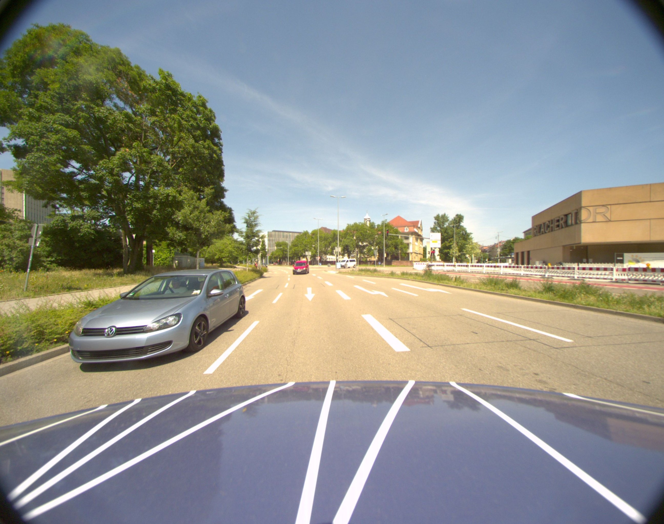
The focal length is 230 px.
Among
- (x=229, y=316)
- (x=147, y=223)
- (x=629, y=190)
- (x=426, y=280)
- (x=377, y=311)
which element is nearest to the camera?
(x=229, y=316)

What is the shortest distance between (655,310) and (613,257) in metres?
24.0

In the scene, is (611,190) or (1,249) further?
(611,190)

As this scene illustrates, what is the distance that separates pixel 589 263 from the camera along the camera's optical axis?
2311 cm

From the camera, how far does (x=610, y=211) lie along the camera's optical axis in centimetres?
1989

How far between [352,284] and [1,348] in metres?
14.5

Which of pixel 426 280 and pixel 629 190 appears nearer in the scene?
pixel 426 280

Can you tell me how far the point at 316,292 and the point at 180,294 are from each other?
7864 mm

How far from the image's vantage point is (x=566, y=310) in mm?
6926

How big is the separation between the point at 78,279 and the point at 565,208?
137 ft

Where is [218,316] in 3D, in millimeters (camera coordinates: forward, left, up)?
(5086, 2513, -1126)

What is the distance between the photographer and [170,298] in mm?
5483

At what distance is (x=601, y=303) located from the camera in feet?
22.4

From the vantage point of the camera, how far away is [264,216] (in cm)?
2289

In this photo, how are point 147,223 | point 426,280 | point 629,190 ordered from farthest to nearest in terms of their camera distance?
point 629,190, point 147,223, point 426,280

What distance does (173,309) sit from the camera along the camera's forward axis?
424cm

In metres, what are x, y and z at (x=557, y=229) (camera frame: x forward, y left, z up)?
(25.22, -24.21, 3.84)

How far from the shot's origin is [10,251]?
1806cm

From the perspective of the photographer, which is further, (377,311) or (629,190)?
(629,190)

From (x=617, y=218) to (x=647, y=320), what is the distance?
22681 millimetres

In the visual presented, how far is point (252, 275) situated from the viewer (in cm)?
2070

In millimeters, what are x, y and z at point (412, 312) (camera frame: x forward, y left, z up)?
(7572, -2565, -1547)

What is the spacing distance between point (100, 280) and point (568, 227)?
39.4 meters
